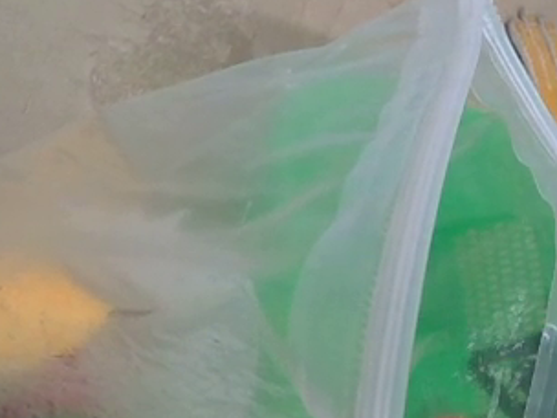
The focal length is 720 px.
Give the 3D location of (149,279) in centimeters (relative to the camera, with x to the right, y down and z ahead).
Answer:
(-7.1, 4.0, 41.1)

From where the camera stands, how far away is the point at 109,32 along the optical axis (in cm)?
45.6

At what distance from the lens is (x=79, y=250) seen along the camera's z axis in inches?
15.66

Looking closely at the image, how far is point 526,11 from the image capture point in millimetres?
777

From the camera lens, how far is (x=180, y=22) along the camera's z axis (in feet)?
1.609

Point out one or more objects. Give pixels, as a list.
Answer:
- zipper (425, 237)

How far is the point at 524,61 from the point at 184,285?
48.8 cm

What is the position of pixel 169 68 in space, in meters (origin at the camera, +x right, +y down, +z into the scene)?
(-0.068, -0.089, 0.475)

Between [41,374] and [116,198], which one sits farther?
[116,198]

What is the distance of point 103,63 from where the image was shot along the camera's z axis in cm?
44.9

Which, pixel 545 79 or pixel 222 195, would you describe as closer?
pixel 222 195

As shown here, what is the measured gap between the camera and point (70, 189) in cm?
40.9

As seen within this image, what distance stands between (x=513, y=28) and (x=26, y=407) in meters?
0.606

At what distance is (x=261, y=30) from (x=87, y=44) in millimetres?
136

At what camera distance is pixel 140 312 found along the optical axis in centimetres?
40.0

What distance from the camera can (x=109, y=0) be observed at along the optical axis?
1.516 feet

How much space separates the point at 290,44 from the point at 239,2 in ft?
0.157
